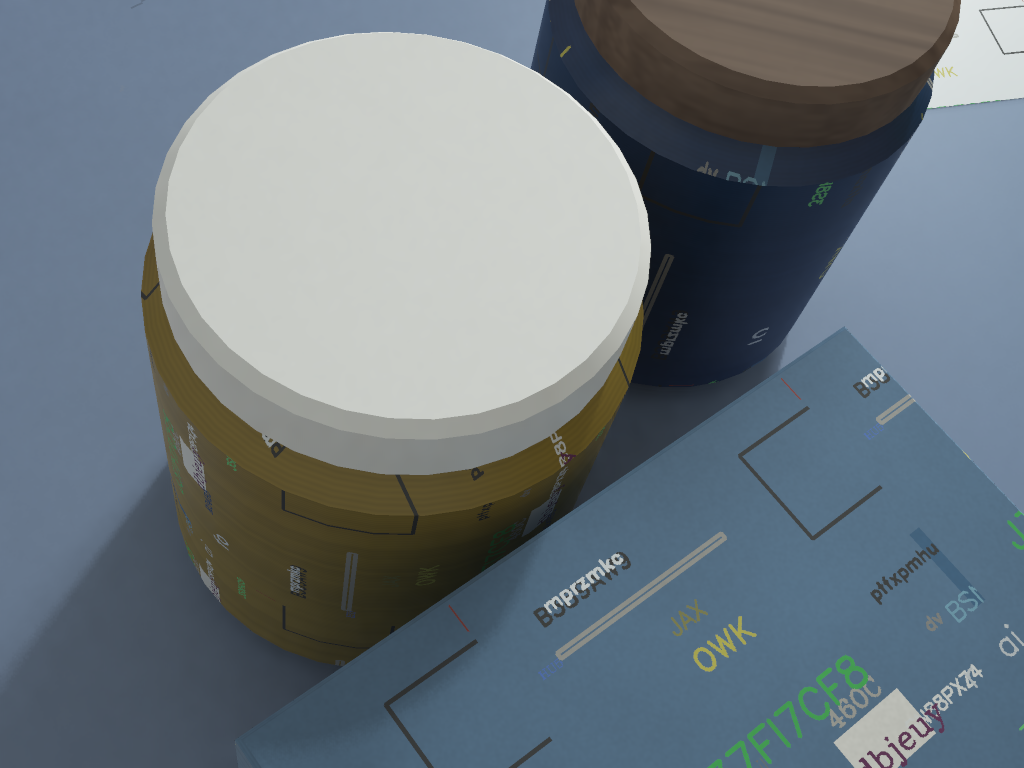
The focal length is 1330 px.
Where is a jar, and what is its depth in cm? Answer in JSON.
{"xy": [384, 326], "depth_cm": 18.1}
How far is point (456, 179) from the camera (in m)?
0.195
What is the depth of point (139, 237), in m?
0.298
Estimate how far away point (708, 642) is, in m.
0.191
